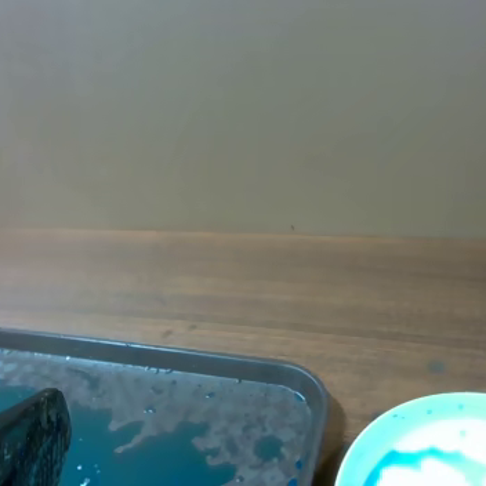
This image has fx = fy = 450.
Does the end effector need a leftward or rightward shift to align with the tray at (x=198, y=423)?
Left
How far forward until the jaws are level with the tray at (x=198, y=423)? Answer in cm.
Approx. 17.6 cm
